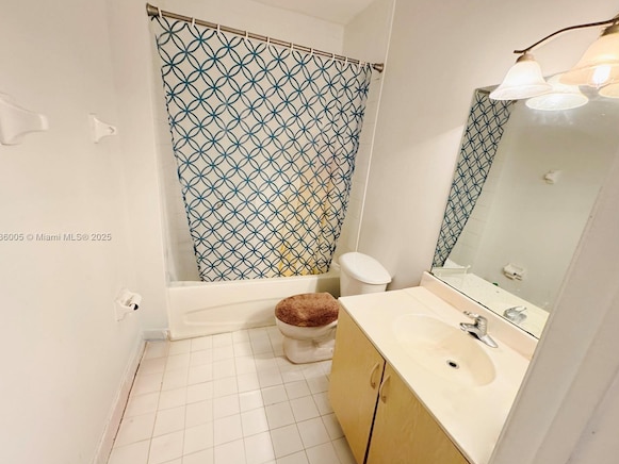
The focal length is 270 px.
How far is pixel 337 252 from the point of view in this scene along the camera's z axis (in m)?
2.36

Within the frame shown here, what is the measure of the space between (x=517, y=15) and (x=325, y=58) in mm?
977

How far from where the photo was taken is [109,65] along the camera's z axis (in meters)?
1.35

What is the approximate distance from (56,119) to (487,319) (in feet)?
5.71

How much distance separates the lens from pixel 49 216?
0.86 metres

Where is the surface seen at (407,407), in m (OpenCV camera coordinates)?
(0.30, 0.53, 0.79)

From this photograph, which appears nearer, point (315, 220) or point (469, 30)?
point (469, 30)

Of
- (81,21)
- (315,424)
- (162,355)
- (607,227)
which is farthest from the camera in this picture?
(162,355)

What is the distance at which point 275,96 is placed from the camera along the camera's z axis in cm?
159

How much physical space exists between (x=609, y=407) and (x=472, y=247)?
1050 millimetres

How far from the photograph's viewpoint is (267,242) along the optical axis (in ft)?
6.26

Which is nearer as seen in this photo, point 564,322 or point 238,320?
point 564,322

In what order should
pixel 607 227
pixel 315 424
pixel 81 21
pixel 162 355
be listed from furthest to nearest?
pixel 162 355, pixel 315 424, pixel 81 21, pixel 607 227

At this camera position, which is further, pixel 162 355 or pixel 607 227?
pixel 162 355

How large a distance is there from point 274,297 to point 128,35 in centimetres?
174

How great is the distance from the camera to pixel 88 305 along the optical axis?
1.08 metres

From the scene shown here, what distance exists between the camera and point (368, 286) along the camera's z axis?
1.58 meters

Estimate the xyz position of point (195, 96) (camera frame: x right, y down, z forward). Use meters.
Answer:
(-0.61, -0.73, 1.46)

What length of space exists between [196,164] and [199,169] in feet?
0.11

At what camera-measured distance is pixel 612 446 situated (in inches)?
10.0

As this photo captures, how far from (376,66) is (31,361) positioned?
84.8 inches

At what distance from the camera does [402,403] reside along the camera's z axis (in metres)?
0.81

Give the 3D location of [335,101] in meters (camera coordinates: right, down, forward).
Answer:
(0.17, -0.84, 1.74)
